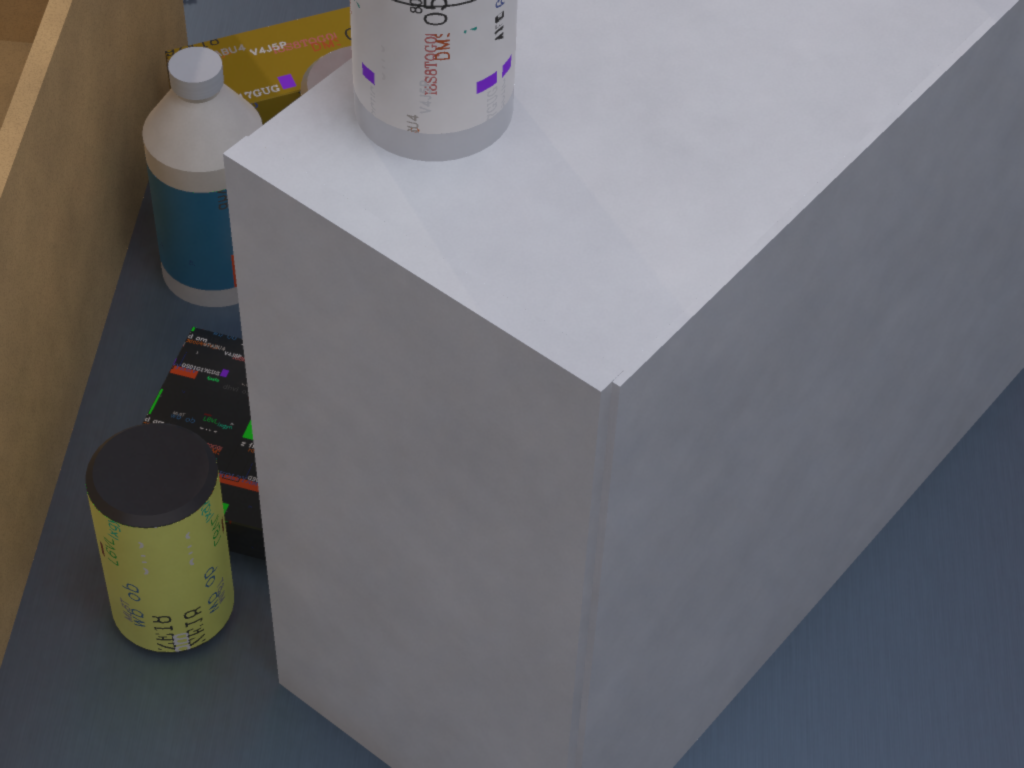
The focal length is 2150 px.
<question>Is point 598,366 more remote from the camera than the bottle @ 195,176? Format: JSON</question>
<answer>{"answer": false}</answer>
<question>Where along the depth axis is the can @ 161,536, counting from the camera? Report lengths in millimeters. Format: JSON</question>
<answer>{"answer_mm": 1068}</answer>
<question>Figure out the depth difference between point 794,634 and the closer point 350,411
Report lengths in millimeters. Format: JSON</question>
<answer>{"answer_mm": 266}</answer>
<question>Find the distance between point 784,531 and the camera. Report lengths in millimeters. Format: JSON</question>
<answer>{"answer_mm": 1054}</answer>
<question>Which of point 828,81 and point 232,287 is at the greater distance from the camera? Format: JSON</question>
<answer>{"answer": "point 232,287"}</answer>
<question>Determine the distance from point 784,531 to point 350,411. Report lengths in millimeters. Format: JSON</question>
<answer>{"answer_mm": 258}</answer>
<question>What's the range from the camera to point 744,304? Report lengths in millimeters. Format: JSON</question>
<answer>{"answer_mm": 836}</answer>
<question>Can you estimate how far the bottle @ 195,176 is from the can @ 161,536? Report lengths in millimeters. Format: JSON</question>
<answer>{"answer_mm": 251}</answer>
